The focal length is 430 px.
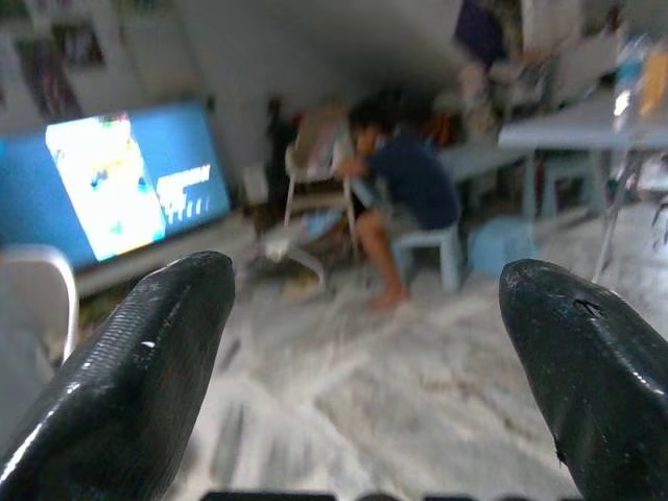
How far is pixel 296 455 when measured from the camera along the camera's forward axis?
1.219 metres

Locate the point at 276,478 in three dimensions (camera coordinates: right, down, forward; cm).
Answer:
(-16.9, 62.5, 116.2)

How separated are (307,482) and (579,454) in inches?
47.89

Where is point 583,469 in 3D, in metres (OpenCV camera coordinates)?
(0.041, 0.036, 0.070)

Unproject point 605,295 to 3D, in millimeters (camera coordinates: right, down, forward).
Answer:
(48, 8, 76)

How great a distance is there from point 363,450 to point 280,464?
9.44 inches

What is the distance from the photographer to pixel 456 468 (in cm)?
109.1

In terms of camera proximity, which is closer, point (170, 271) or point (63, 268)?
point (170, 271)

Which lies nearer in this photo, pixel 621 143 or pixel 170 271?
pixel 170 271

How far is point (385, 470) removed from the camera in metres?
1.125

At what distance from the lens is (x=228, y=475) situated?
119.7 centimetres

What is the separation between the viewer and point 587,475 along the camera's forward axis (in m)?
0.069

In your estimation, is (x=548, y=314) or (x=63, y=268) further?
(x=63, y=268)

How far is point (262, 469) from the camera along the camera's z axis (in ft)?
3.922

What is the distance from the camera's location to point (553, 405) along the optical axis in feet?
0.257

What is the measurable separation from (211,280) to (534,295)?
0.064 metres

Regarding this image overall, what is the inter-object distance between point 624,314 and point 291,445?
132.6 cm

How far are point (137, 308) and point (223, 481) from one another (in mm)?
1311

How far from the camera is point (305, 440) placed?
126.2 centimetres

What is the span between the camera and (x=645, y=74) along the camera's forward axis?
118.8 centimetres
